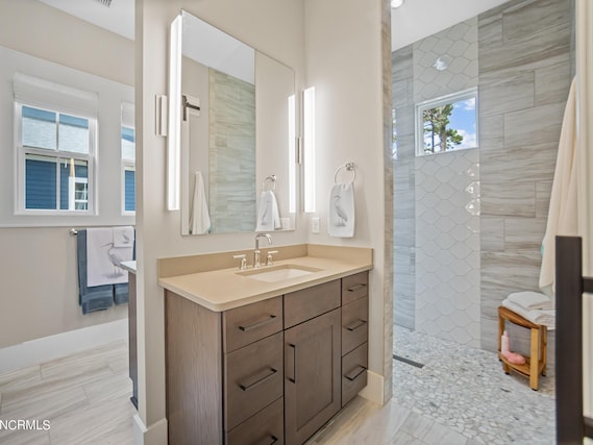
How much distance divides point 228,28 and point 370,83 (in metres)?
0.97

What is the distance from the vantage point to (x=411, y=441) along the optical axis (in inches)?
56.9

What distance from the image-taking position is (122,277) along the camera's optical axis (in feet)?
8.77

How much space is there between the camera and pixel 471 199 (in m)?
2.46

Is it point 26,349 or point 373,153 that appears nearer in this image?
point 373,153

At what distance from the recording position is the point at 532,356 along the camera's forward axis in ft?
6.14

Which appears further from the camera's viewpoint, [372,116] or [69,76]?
[69,76]

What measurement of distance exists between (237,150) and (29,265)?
6.77 ft

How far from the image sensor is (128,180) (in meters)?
2.80

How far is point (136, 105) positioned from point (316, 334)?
4.83 feet

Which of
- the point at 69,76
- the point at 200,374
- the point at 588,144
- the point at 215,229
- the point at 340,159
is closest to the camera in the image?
the point at 588,144

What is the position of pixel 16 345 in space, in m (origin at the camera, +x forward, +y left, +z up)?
(2.12, 2.26, -0.99)

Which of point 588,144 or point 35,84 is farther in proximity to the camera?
point 35,84

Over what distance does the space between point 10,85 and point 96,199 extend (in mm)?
1045

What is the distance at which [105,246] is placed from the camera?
2555 mm

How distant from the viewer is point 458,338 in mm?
2536

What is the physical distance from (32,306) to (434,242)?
364 cm

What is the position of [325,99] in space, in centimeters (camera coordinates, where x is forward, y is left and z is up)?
(205, -22, 94)

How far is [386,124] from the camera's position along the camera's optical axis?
5.77ft

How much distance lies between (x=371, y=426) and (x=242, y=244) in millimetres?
1318

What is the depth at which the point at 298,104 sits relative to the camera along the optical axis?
215cm

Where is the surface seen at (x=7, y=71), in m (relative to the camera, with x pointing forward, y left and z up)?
(2.09, 2.30, 1.20)

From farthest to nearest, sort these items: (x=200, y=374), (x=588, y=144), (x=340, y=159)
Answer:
(x=340, y=159), (x=200, y=374), (x=588, y=144)
